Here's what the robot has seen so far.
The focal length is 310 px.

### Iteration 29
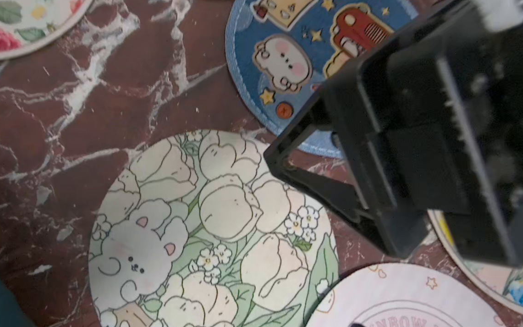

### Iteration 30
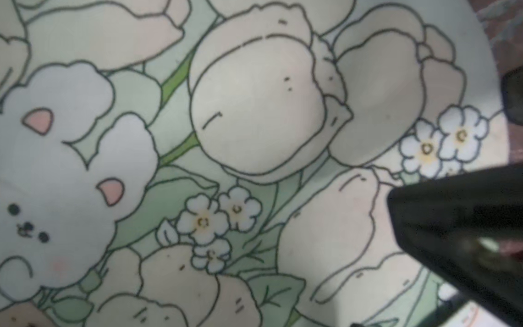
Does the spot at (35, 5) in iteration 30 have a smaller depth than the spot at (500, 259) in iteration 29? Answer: yes
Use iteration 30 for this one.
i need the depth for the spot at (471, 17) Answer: 10.7 cm
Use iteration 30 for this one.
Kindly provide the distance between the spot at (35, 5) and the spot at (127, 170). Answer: 4.9 cm
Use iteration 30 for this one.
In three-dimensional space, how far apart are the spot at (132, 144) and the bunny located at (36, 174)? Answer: 2.9 cm
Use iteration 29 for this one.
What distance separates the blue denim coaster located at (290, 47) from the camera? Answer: 27.8 cm
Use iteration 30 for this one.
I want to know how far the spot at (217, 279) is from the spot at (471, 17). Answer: 10.6 cm
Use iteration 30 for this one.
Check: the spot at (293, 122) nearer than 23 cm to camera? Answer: yes
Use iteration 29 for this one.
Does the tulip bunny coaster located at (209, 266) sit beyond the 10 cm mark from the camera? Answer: yes
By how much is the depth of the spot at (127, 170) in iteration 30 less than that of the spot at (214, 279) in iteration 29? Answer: 13.6 cm
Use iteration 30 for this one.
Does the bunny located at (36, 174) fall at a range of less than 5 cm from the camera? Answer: no
